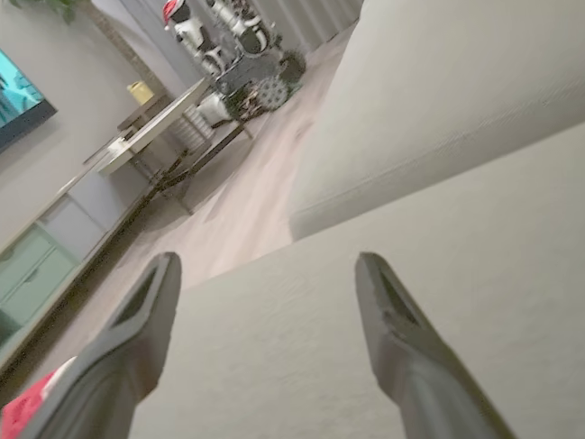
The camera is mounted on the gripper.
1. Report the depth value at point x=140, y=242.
2507 millimetres
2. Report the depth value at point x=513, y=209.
321 millimetres
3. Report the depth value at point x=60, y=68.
2986 millimetres
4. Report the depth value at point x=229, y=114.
3220 millimetres
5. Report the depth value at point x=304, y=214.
668 millimetres
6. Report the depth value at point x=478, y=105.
546 millimetres
